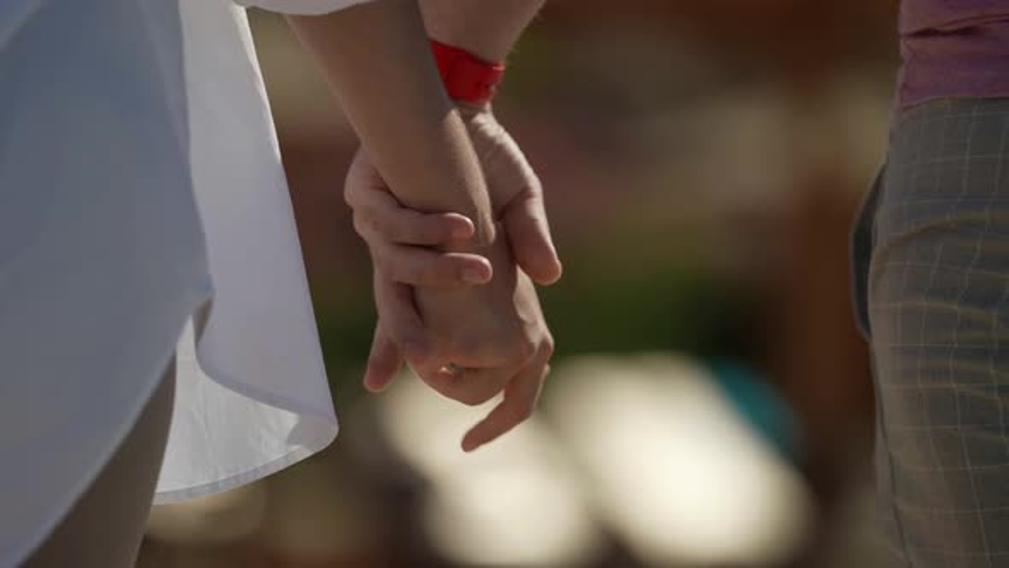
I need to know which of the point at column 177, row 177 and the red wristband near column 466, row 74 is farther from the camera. red wristband near column 466, row 74
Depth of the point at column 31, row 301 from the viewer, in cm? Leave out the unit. 105.8
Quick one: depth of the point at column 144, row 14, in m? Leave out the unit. 1.109
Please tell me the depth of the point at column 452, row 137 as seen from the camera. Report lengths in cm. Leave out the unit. 125.5
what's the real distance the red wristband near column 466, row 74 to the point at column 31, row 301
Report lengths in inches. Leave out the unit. 16.9
